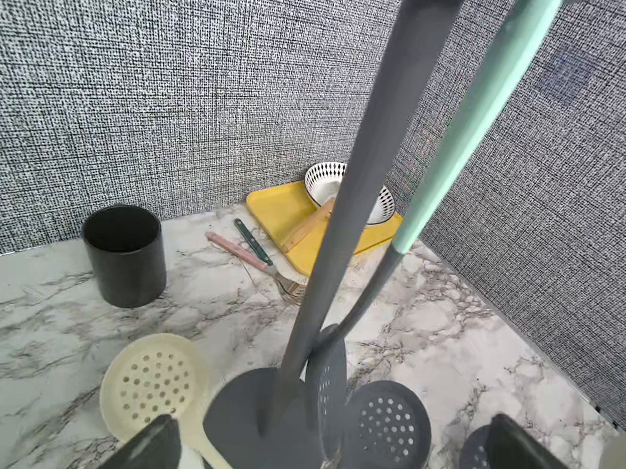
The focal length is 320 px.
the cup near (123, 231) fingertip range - 41 cm.
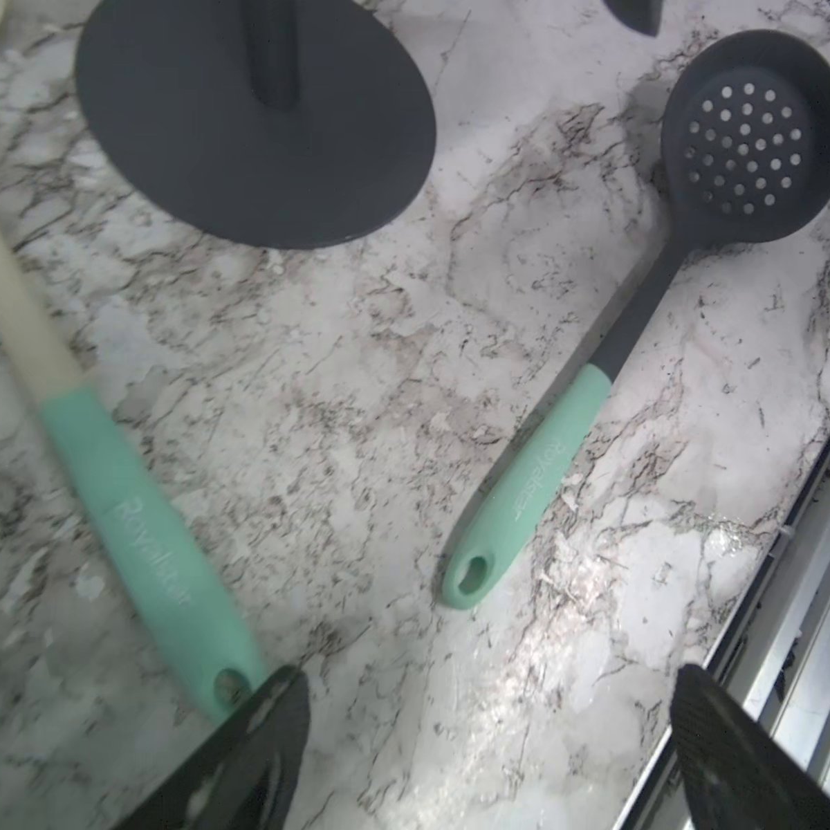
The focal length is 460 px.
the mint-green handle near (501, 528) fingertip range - 8 cm.
